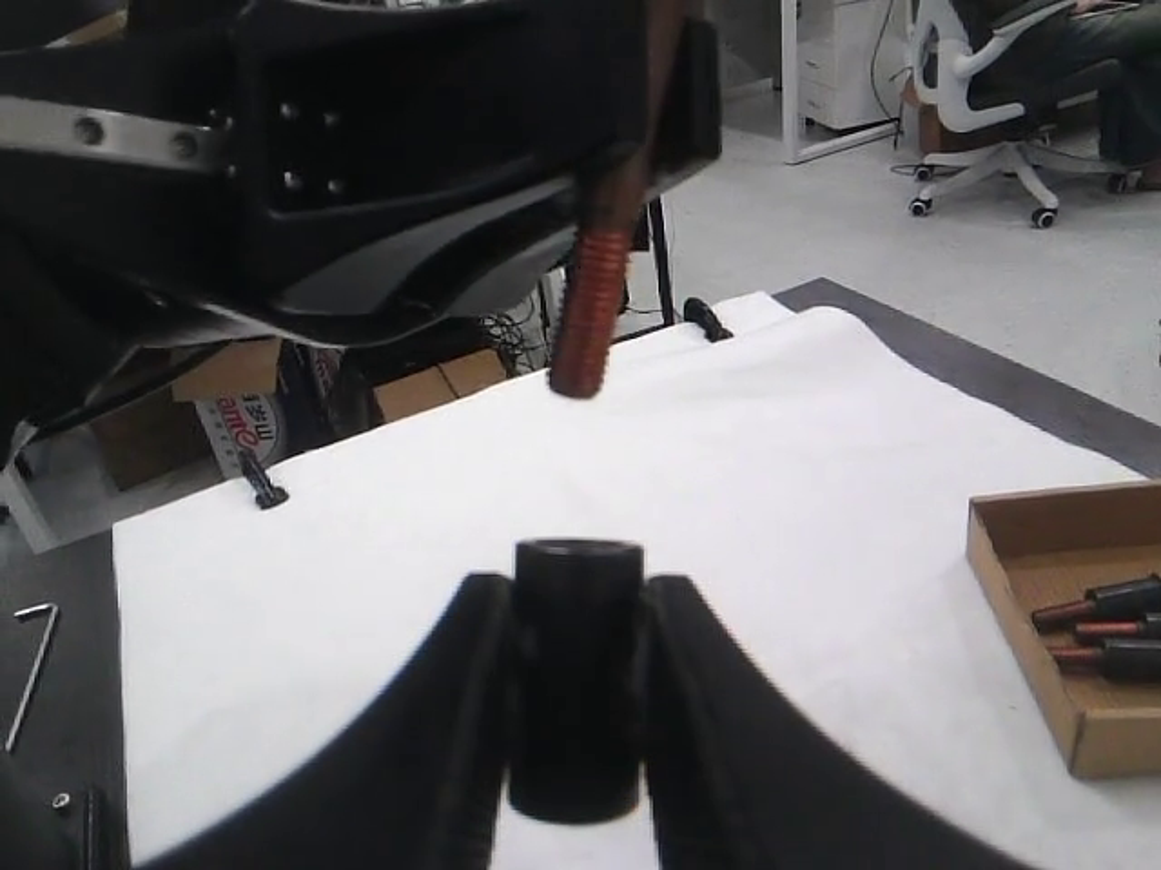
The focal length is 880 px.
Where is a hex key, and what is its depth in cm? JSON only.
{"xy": [35, 671], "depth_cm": 55.0}
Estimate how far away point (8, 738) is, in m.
0.50
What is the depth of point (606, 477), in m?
0.64
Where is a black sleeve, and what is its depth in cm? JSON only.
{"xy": [575, 682], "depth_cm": 10.7}
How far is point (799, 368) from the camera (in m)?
0.73
